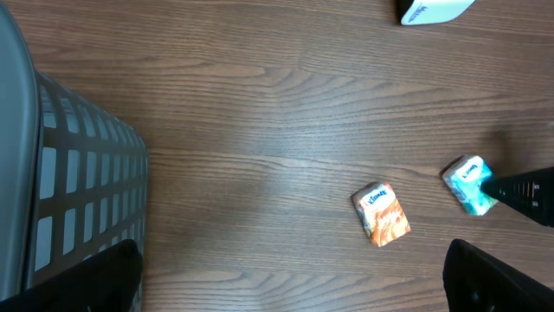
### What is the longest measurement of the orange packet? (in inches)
Around 3.1 inches.

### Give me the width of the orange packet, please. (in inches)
Around 2.2 inches.

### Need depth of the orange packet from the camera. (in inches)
Around 14.8 inches.

